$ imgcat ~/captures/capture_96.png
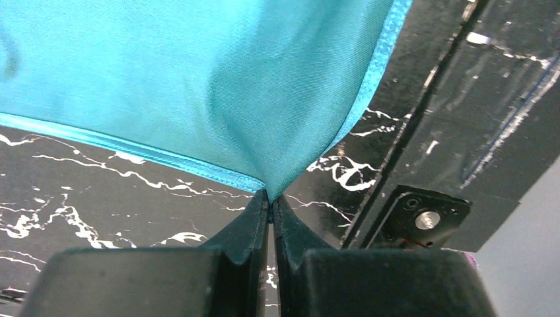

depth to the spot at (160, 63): 6.6 inches.
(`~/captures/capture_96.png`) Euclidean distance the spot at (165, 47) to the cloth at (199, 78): 1.0 inches.
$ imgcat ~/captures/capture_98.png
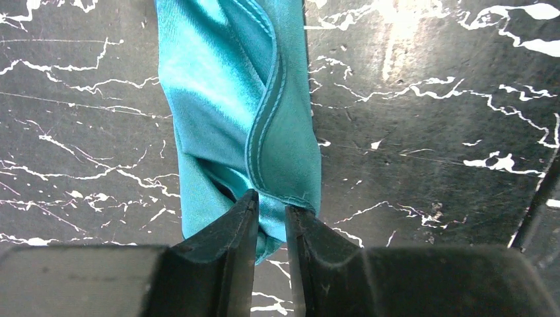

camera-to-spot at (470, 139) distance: 6.4 inches.
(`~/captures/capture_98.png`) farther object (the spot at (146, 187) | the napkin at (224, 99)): The spot at (146, 187).
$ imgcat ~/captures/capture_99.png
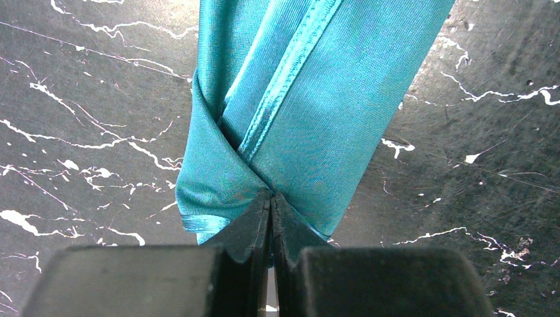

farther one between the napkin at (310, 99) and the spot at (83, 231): The spot at (83, 231).
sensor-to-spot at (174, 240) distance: 7.0 inches.
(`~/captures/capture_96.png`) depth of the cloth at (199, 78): 6.7 inches.
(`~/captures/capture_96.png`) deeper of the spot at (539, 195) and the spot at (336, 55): The spot at (539, 195).
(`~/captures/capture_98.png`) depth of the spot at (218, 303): 2.4 inches.
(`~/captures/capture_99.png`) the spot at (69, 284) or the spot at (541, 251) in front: The spot at (69, 284).
